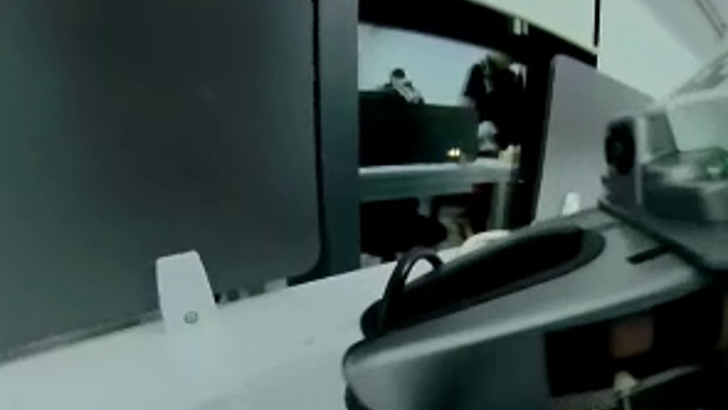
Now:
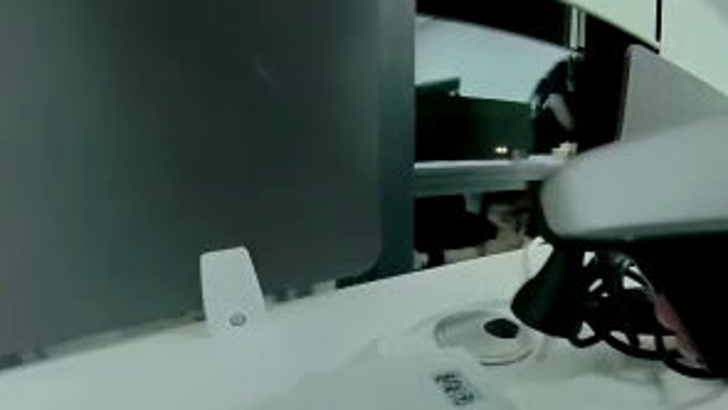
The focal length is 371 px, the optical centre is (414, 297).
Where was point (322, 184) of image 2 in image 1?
[263, 193]
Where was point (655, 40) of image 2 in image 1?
[592, 47]
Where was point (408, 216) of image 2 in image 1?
[353, 219]
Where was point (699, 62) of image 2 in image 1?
[633, 70]
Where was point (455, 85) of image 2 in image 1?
[397, 93]
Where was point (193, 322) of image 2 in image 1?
[147, 322]
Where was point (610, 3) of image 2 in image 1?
[550, 14]
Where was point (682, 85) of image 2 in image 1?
[606, 96]
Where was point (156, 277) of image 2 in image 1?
[115, 282]
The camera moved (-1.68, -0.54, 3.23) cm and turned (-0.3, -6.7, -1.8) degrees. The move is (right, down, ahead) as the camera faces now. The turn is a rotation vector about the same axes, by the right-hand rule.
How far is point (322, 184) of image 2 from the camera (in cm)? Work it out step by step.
In image 1: (263, 193)
Lens distortion: too large to triangulate
Depth by eye ≈ 24.9 cm
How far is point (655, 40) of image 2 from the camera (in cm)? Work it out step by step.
In image 1: (592, 47)
Lens distortion: too large to triangulate
Depth by eye ≈ 81.1 cm
